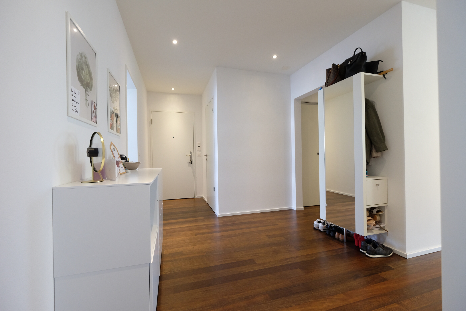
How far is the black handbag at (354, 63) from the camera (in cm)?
210.0
